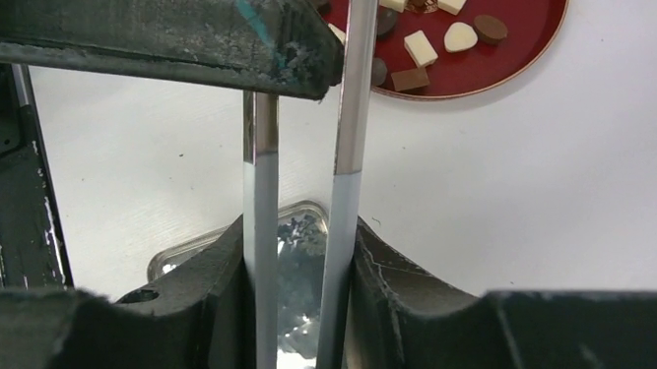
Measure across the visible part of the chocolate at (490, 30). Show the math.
Real size ≈ 3.6 cm
Endpoints: (474, 22), (505, 38)
Apparent size = √((505 - 474)² + (38 - 22)²) = 35 px
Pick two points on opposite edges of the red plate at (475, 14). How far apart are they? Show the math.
Real size ≈ 16.9 cm
Endpoints: (401, 14), (564, 14)
Apparent size = 564 - 401 = 163 px
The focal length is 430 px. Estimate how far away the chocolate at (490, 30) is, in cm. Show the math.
Depth = focal length × real size / apparent size = 430 × 3.6 / 35 = 44.2 cm
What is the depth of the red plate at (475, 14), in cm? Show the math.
Depth = focal length × real size / apparent size = 430 × 16.9 / 163 = 44.6 cm
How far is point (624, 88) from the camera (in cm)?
43.8
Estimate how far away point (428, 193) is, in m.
0.424
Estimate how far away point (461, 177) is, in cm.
42.6
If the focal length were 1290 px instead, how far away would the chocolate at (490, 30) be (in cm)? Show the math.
Depth = focal length × real size / apparent size = 1290 × 3.6 / 35 = 132.7 cm
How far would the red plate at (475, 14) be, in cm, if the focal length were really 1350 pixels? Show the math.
Depth = focal length × real size / apparent size = 1350 × 16.9 / 163 = 140.0 cm
